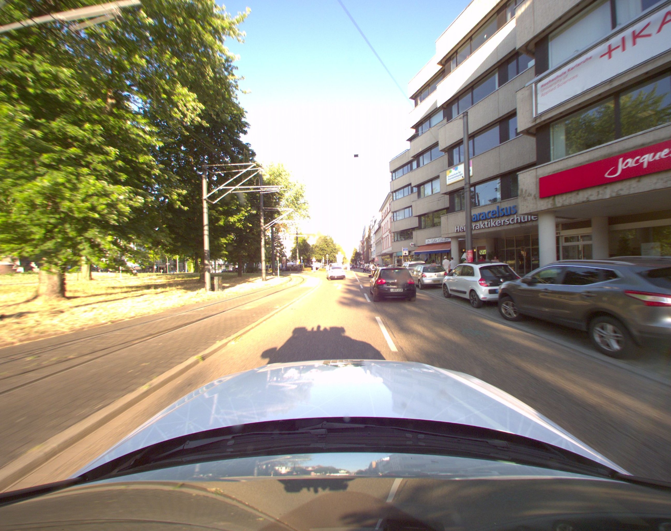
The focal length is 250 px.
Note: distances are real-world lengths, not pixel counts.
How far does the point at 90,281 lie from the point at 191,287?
8.49m

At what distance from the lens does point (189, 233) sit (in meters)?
16.8

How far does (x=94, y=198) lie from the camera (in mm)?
7591

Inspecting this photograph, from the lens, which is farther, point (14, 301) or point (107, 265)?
point (14, 301)

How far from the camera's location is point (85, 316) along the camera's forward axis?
7.12 metres

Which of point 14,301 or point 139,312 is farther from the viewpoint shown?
point 14,301

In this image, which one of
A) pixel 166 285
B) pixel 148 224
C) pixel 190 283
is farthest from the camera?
pixel 190 283

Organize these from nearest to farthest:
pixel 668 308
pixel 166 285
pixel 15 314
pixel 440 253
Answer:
1. pixel 668 308
2. pixel 15 314
3. pixel 166 285
4. pixel 440 253

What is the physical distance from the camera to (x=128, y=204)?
8046 millimetres

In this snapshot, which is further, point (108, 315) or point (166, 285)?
point (166, 285)

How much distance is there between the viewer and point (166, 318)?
772 cm

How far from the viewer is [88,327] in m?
6.48

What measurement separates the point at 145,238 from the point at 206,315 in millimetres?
5949

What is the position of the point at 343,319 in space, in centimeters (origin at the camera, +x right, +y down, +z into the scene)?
(9, 156, 716)

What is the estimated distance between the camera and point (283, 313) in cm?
831

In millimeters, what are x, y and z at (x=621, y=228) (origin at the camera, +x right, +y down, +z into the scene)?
(14690, -1853, 13105)

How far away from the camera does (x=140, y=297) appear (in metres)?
10.9

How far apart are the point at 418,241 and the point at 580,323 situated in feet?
93.4

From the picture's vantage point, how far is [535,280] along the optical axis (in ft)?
19.4

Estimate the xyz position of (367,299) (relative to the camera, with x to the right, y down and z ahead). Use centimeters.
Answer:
(124, 155, 1129)

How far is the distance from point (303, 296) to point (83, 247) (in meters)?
8.73

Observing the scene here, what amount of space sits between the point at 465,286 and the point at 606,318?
5.22m

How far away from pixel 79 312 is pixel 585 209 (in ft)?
64.9
